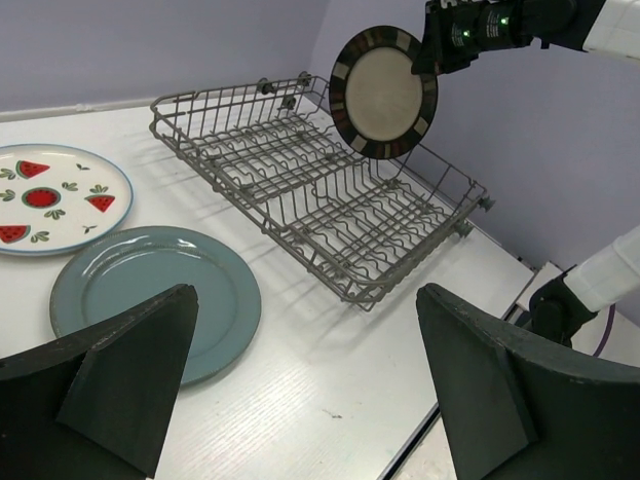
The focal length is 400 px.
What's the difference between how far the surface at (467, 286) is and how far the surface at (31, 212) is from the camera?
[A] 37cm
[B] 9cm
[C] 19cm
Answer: [C]
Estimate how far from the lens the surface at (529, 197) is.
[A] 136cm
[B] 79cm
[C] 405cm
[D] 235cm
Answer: [B]
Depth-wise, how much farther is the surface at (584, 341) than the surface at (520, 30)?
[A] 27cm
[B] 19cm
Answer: [B]
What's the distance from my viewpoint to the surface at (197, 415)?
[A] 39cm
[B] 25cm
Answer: [A]
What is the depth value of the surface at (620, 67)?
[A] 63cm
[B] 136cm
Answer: [A]
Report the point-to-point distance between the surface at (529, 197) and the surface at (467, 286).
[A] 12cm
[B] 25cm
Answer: [B]
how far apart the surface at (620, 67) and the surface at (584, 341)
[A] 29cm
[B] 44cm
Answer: [B]
